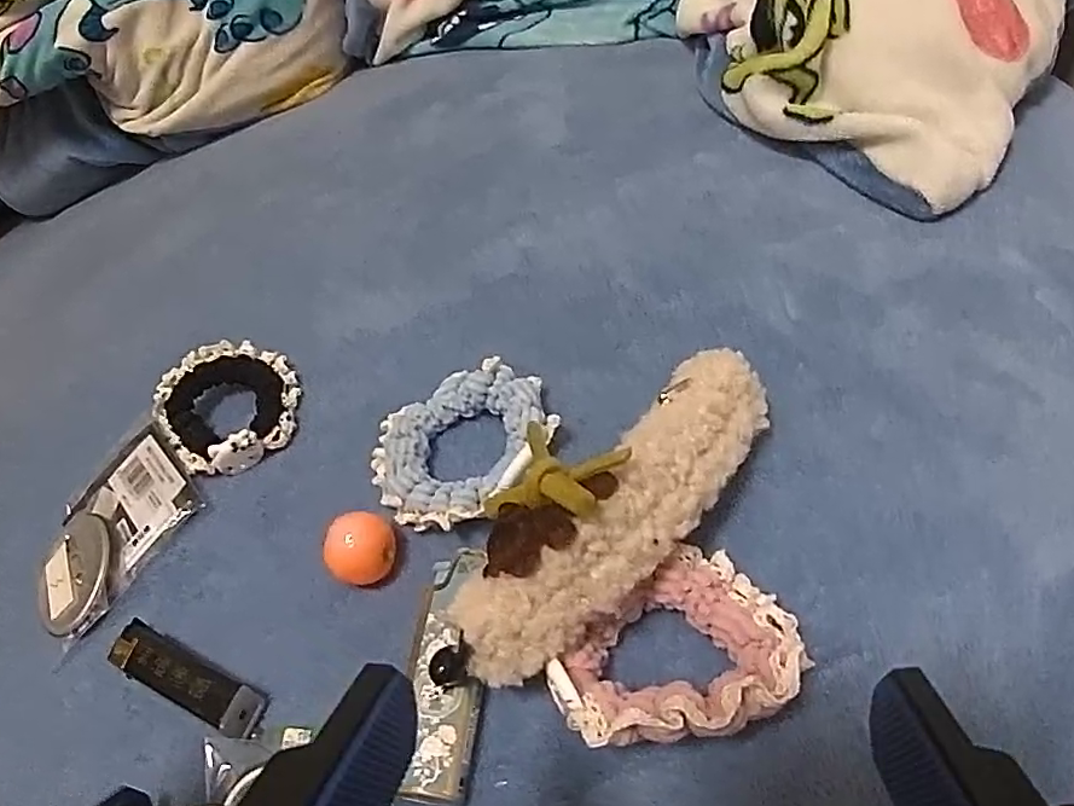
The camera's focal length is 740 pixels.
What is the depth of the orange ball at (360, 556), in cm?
23.0
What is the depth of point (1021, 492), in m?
0.21
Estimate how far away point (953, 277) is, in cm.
26.9
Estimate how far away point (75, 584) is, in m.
0.24
